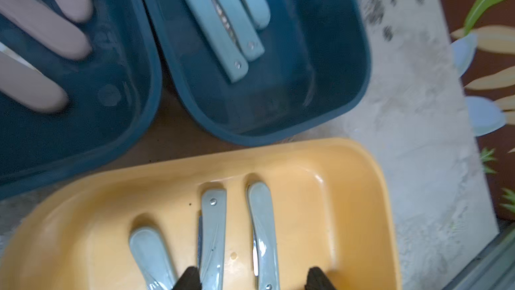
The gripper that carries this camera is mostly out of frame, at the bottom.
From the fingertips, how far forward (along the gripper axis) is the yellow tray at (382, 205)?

86 mm.

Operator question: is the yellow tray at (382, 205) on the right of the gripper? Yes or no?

Yes.

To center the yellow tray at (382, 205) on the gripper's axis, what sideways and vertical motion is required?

Right: 108 mm / down: 32 mm.

